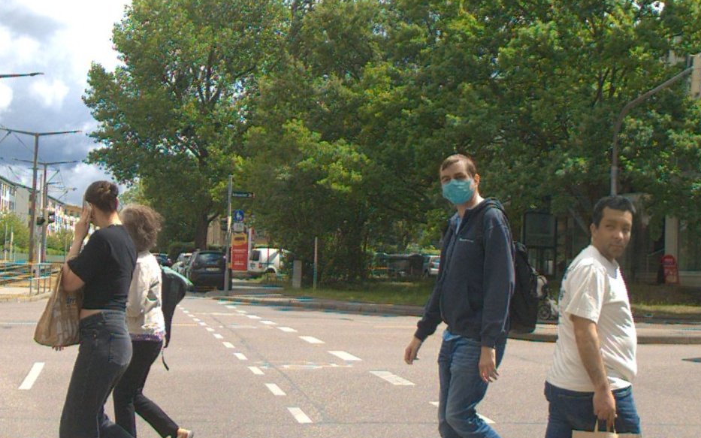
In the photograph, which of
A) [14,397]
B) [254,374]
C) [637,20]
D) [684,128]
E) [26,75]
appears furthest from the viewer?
[26,75]

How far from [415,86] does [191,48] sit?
38.6 meters

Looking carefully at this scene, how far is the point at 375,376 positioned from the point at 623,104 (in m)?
22.5

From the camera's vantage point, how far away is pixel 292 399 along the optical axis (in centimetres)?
1197

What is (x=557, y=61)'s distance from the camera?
3518 centimetres

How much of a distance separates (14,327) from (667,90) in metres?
19.9

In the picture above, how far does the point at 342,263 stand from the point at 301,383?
34.5 metres

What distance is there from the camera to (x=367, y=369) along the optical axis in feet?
49.6

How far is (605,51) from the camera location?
35357 mm

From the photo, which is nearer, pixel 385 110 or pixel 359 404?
pixel 359 404

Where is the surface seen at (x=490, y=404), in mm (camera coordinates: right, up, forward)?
(712, -913, 6364)

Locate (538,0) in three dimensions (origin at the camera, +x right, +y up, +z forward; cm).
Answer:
(529, 592, 3539)

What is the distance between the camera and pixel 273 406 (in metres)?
11.2

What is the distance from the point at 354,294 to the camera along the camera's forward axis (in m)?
40.8

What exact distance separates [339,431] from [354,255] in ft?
129

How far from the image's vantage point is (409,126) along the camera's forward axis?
4213 centimetres

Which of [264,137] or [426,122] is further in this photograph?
[264,137]

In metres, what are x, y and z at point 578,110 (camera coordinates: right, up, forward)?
(6.32, 2.90, 34.80)

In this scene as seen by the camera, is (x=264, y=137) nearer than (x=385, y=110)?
No

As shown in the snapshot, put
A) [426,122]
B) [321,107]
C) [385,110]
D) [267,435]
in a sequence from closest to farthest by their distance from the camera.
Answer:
[267,435] → [426,122] → [385,110] → [321,107]

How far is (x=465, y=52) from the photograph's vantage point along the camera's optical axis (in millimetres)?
37954

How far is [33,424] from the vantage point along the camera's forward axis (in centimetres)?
960

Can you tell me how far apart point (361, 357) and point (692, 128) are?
1976 centimetres
